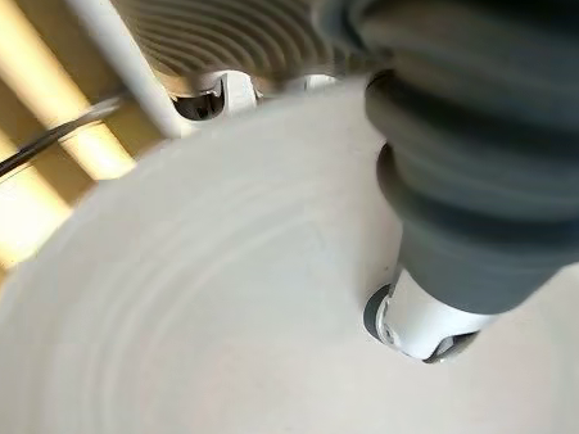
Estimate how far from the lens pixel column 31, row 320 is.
Maybe 9 cm.
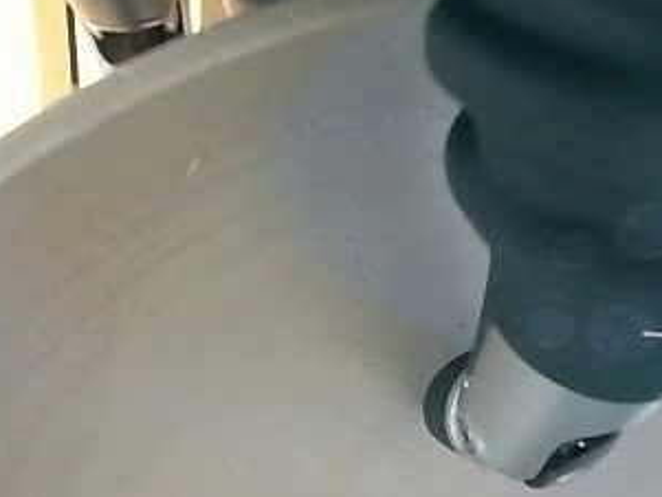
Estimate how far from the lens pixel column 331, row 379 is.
Maybe 12 cm.
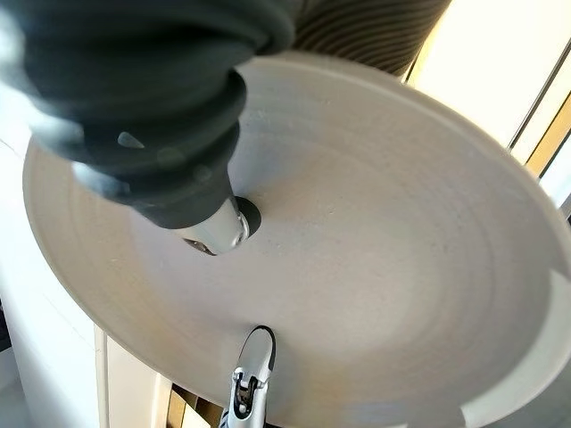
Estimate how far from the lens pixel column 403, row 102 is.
Maybe 8 cm.
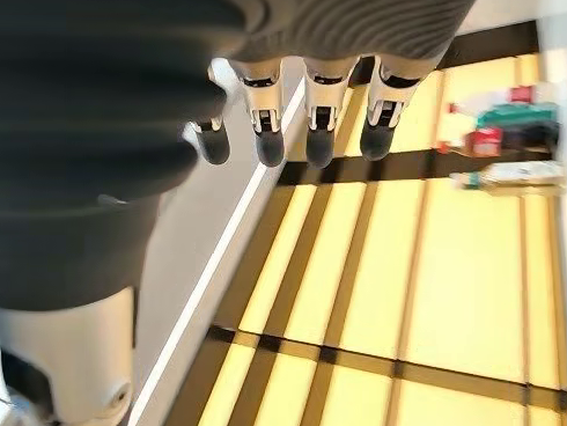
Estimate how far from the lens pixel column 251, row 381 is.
Maybe 84 cm.
